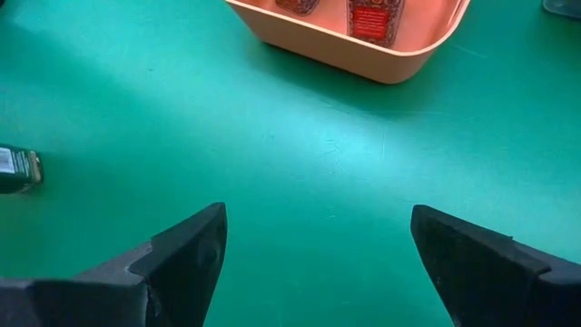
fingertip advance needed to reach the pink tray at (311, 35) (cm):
17
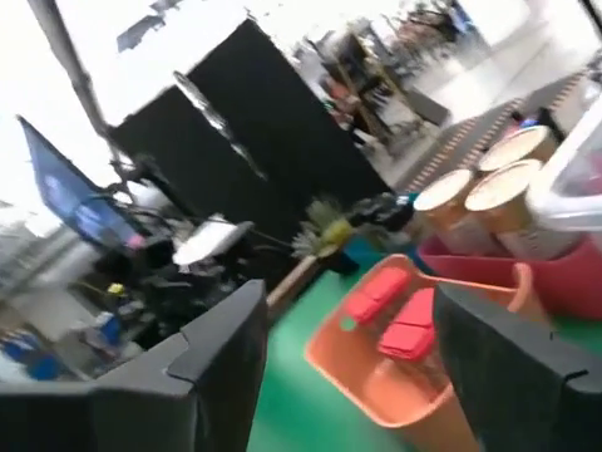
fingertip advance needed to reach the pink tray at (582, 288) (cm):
17
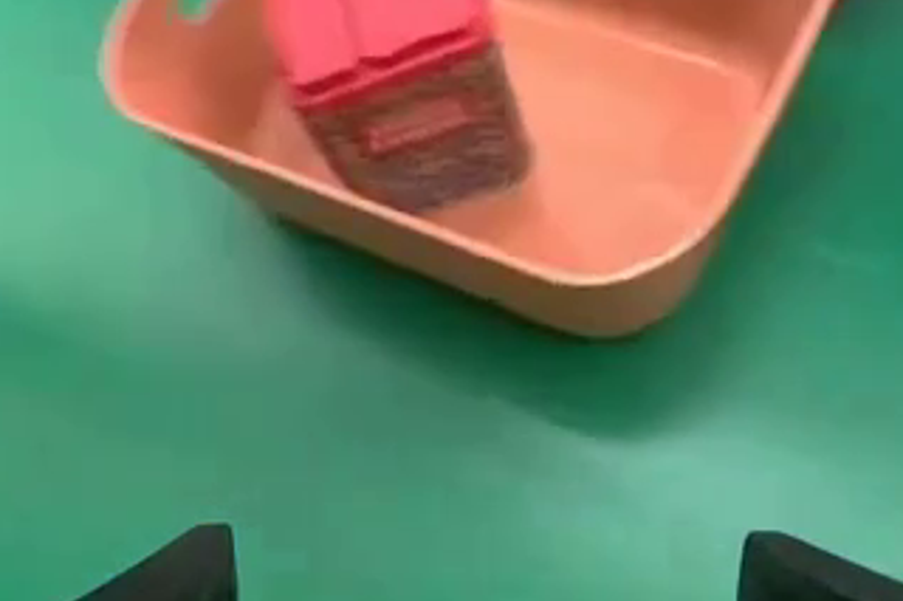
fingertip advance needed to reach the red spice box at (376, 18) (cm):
20
